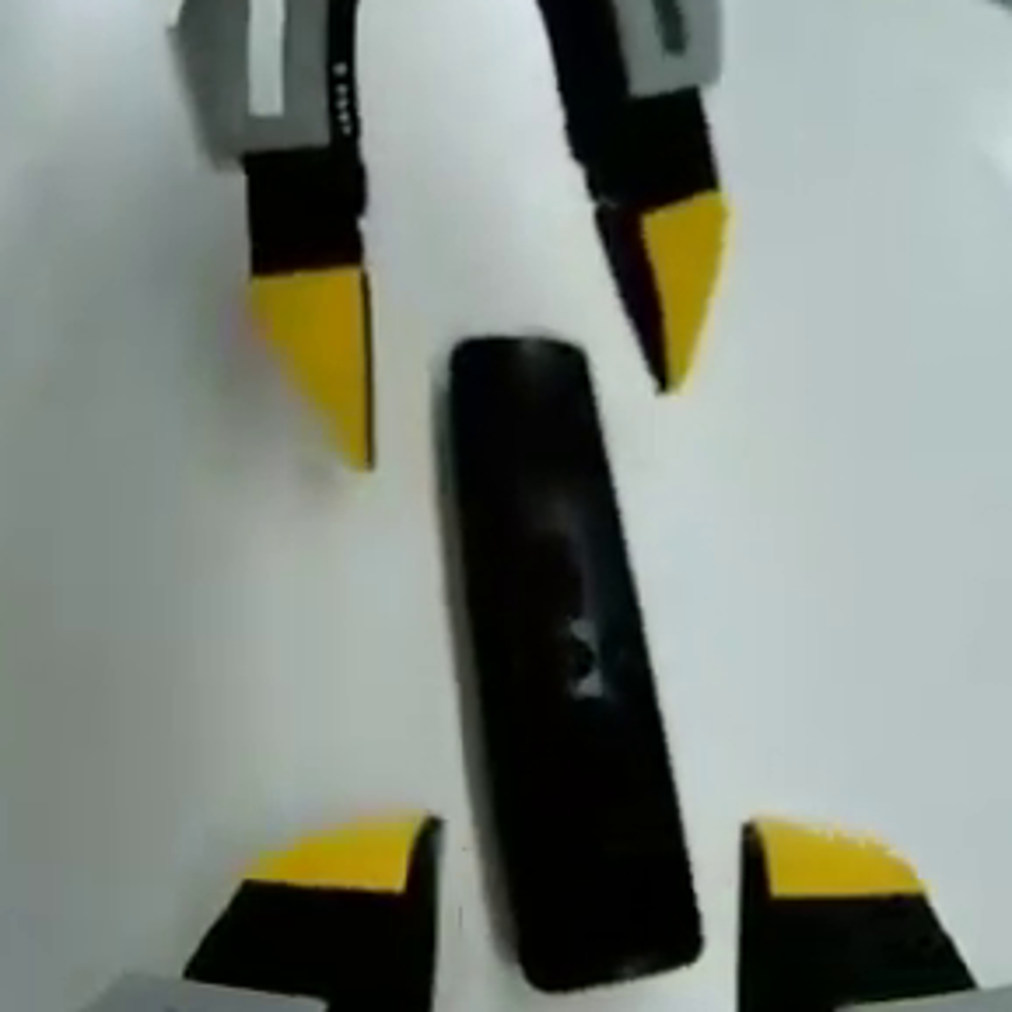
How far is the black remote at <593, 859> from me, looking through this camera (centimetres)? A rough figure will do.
~13 centimetres
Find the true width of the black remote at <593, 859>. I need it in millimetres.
~37 millimetres
